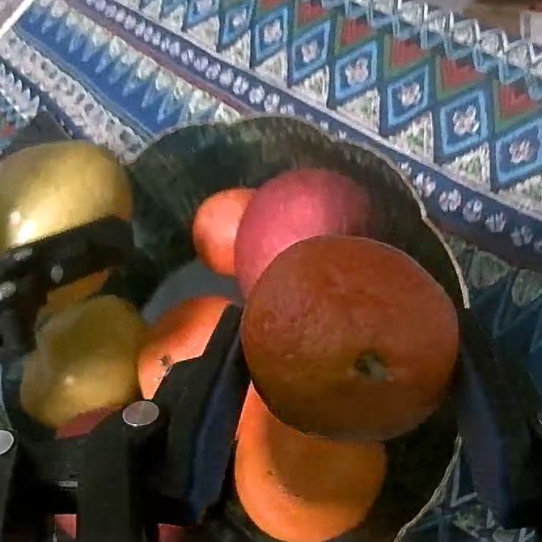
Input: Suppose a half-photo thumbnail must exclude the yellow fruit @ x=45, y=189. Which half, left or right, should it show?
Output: right
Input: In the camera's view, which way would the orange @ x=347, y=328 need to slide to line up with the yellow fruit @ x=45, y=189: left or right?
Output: left
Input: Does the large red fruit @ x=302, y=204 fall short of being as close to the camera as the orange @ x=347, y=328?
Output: yes
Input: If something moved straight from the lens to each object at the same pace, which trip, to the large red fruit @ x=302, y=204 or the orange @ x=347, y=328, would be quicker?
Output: the orange
